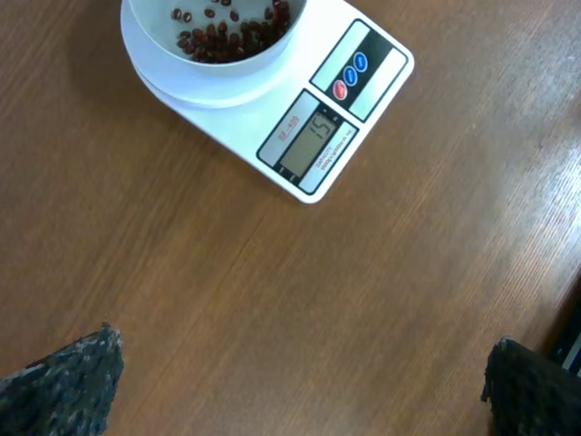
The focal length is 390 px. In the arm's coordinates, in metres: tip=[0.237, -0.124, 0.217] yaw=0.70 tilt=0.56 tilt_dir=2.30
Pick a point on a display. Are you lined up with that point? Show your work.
Display: pixel (318, 128)
Going straight down, the gripper lands at: (314, 287)
Error right in the picture: about 0.003 m
Error up in the picture: about 0.127 m
Picture right, in the arm's axes = (cos(yaw), sin(yaw)) = (cos(0.70), sin(0.70)) = (0.765, 0.644)
Picture up, in the arm's axes = (-sin(yaw), cos(yaw)) = (-0.644, 0.765)
Move = error right * picture right + error up * picture up = 0.003 * (0.765, 0.644) + 0.127 * (-0.644, 0.765) = (-0.079, 0.099) m
Goal = tip + move = (0.237, -0.124) + (-0.079, 0.099) = (0.158, -0.025) m
Distance to move = sqrt((-0.079)^2 + 0.099^2) = 0.127 m
Lined up (within 0.02 m)? 0.127 >= 0.02, so no
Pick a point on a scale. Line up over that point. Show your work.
Scale: pixel (292, 114)
Going straight down, the gripper lands at: (314, 287)
Error right in the picture: about -0.019 m
Error up in the picture: about 0.137 m
Picture right, in the arm's axes = (cos(yaw), sin(yaw)) = (cos(0.70), sin(0.70)) = (0.765, 0.644)
Picture up, in the arm's axes = (-sin(yaw), cos(yaw)) = (-0.644, 0.765)
Move = error right * picture right + error up * picture up = -0.019 * (0.765, 0.644) + 0.137 * (-0.644, 0.765) = (-0.103, 0.093) m
Goal = tip + move = (0.237, -0.124) + (-0.103, 0.093) = (0.134, -0.031) m
Distance to move = sqrt((-0.103)^2 + 0.093^2) = 0.139 m
Lined up before moving (within 0.02 m)? 0.139 >= 0.02, so no
